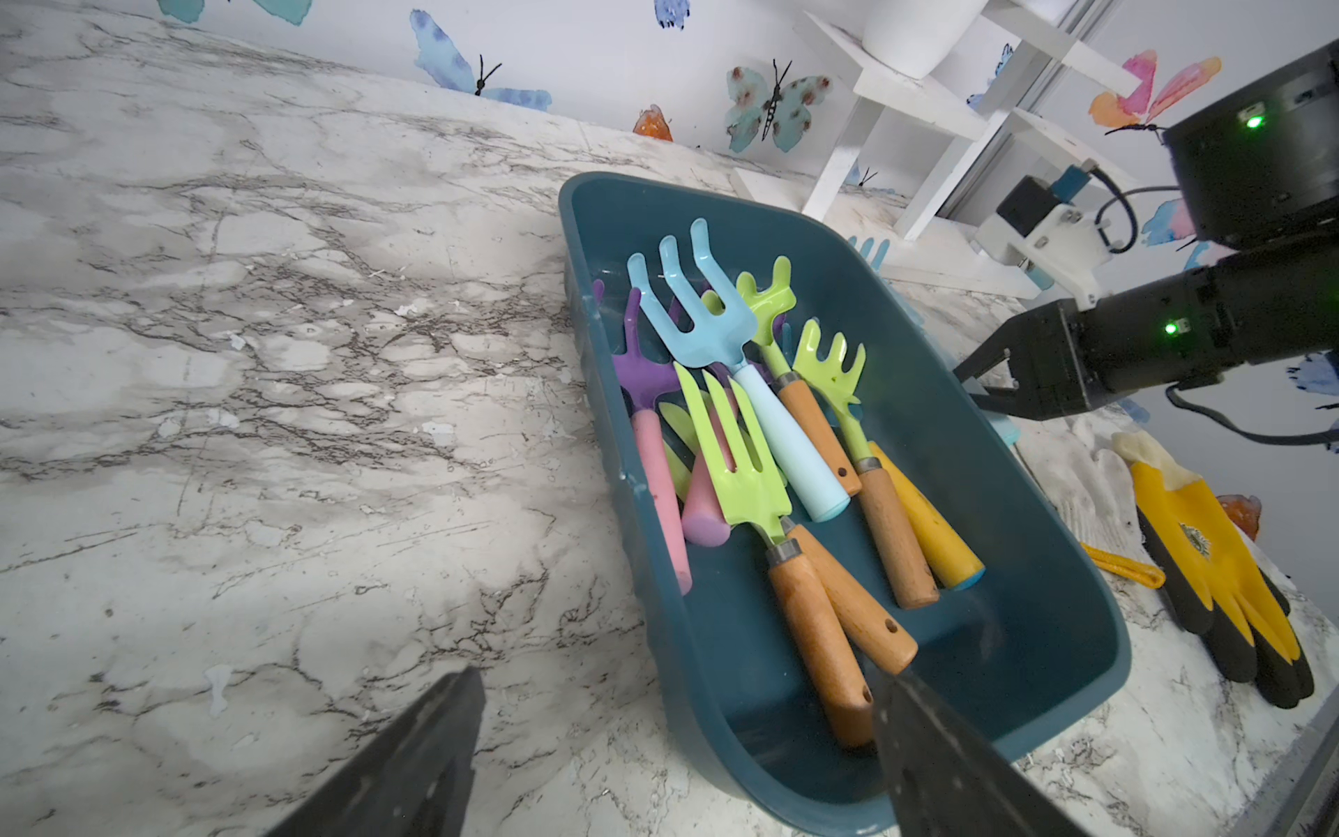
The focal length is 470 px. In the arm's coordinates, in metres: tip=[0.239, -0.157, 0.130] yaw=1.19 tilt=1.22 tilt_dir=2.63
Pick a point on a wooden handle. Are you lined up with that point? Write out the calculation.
Wooden handle: pixel (816, 629)
Where the gripper would land if lowered straight down: (573, 779)
Error right in the image ≈ 0.095 m
Error up in the image ≈ 0.051 m
Image right, in the arm's axes = (cos(yaw), sin(yaw)) = (cos(1.19), sin(1.19)) = (0.372, 0.928)
Image up, in the arm's axes = (-sin(yaw), cos(yaw)) = (-0.928, 0.372)
Move = error right × image right + error up × image up = 0.095 × (0.372, 0.928) + 0.051 × (-0.928, 0.372) = (-0.012, 0.107) m
Goal = tip + move = (0.239, -0.157) + (-0.012, 0.107) = (0.227, -0.050) m
Distance to move = √((-0.012)² + 0.107²) = 0.108 m
Lined up (within 0.02 m)? 0.108 ≥ 0.02, so no
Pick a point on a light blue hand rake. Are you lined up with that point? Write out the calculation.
Light blue hand rake: pixel (713, 344)
Where the gripper would land if lowered straight down: (573, 779)
Error right in the image ≈ 0.056 m
Error up in the image ≈ 0.221 m
Image right, in the arm's axes = (cos(yaw), sin(yaw)) = (cos(1.19), sin(1.19)) = (0.372, 0.928)
Image up, in the arm's axes = (-sin(yaw), cos(yaw)) = (-0.928, 0.372)
Move = error right × image right + error up × image up = 0.056 × (0.372, 0.928) + 0.221 × (-0.928, 0.372) = (-0.184, 0.134) m
Goal = tip + move = (0.239, -0.157) + (-0.184, 0.134) = (0.055, -0.023) m
Distance to move = √((-0.184)² + 0.134²) = 0.228 m
Lined up (within 0.02 m)? 0.228 ≥ 0.02, so no
